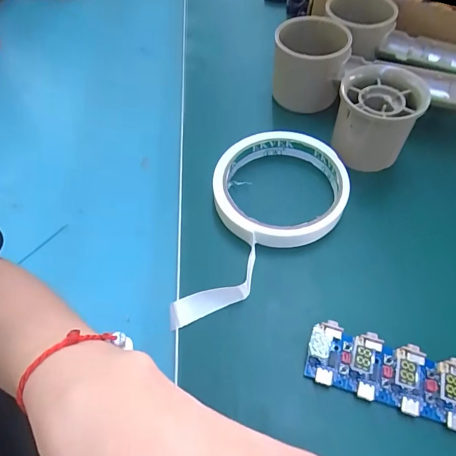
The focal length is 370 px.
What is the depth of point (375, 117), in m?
0.247
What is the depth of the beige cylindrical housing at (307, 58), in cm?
29.9
